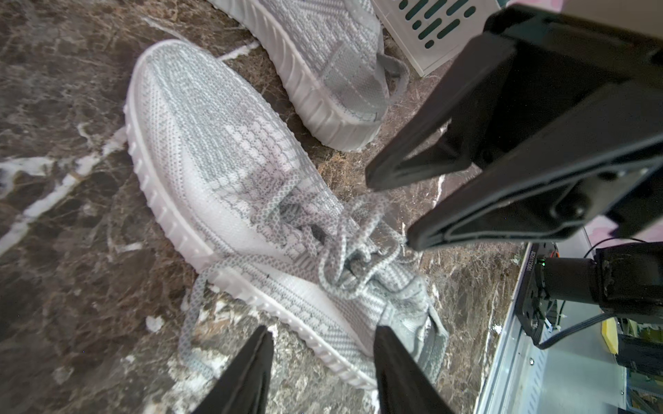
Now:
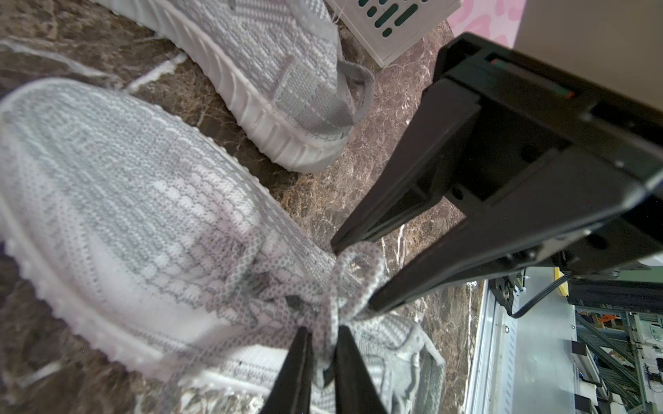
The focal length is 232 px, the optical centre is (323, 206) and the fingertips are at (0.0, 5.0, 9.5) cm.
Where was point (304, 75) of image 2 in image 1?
[349, 57]
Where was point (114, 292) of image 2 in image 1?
[192, 189]
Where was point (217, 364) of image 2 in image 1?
[250, 272]
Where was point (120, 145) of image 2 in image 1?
[208, 94]
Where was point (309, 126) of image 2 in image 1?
[348, 104]
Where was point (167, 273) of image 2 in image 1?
[226, 190]
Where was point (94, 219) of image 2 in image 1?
[187, 136]
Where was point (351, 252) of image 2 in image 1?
[360, 200]
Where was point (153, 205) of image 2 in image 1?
[223, 141]
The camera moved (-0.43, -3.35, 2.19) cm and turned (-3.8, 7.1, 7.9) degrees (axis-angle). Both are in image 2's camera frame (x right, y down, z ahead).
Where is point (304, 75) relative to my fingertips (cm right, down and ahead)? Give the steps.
Match in image 1: (349, 57)
Lens distortion: small, but non-square pixels can throw off triangulation
Depth ~ 11.0 cm
Right of the camera ~ -0.9 cm
Down from the camera ~ -5.8 cm
From the fingertips = (right, down, depth) - fingertips = (-0.9, -5.8, 11.0) - (0.0, 5.0, 9.5) = (-0.9, -10.8, 1.5) cm
Between the fingers? no
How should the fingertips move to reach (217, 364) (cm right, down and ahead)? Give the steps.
Match in image 1: (250, 272)
Lens distortion: small
Corrected for the turn = (250, 272) rotated by (3.8, -7.1, -7.9) degrees = (228, 270)
Shift in y = 270 - 364 = -94 px
Pixels from centre = 270 - 206 = 64 px
Depth = (focal length * move down - pixels from centre * move ahead) / shift = (232 * (-3.35) - 64 * 2.19) / (-94) = (-777.2 - 140.16) / (-94) = -917.36 / (-94) = 9.8 cm
Right of the camera ~ -4.5 cm
Down from the camera ~ 6.3 cm
From the fingertips = (right, down, depth) - fingertips = (-4.5, 6.3, 9.8) - (0.0, 5.0, 9.5) = (-4.5, 1.3, 0.3) cm
Between the fingers? maybe
